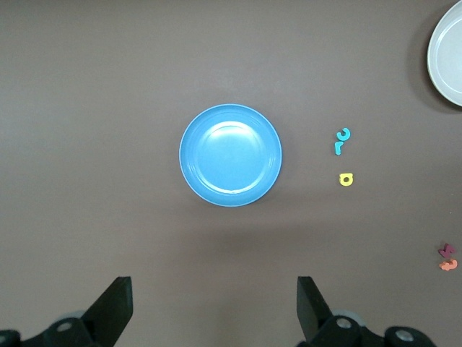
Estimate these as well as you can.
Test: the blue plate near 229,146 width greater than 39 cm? No.
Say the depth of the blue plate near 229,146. 552 mm.
